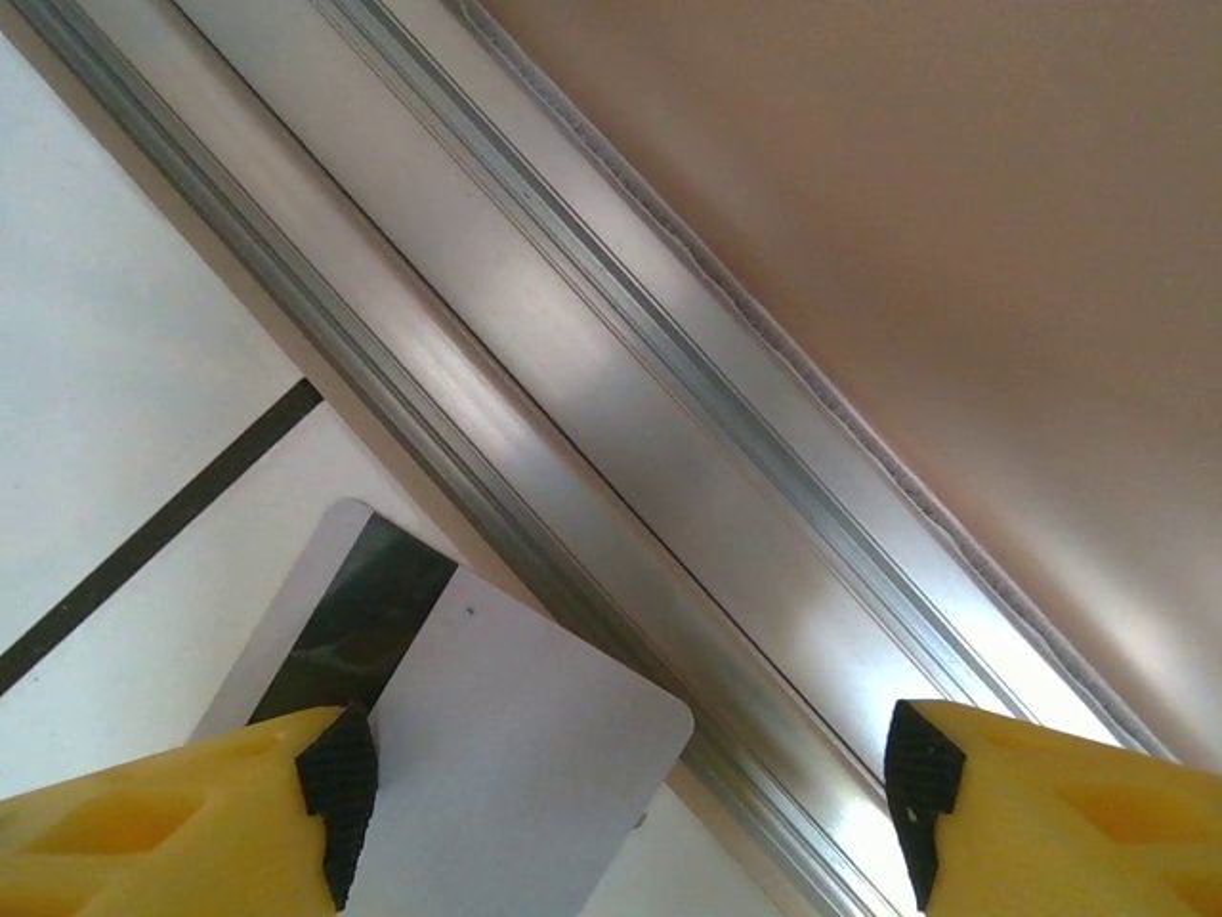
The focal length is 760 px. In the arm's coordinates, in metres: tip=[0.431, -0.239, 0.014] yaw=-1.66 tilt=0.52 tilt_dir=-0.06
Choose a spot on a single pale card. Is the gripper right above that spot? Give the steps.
Single pale card: pixel (516, 765)
Where the gripper would land: (627, 742)
Gap right in the image ≈ -0.014 m
Gap up in the image ≈ -0.003 m
Image right, in the arm's axes = (cos(yaw), sin(yaw)) = (cos(-1.66), sin(-1.66)) = (-0.089, -0.996)
Image up, in the arm's axes = (-sin(yaw), cos(yaw)) = (0.996, -0.089)
Move = gap right × image right + gap up × image up = -0.014 × (-0.089, -0.996) + (-0.003) × (0.996, -0.089) = (-0.002, 0.014) m
New position = tip + move = (0.431, -0.239) + (-0.002, 0.014) = (0.429, -0.225) m
Length of the move = √((-0.002)² + 0.014²) = 0.014 m
Lined up (within 0.02 m)? 0.014 < 0.02, so yes
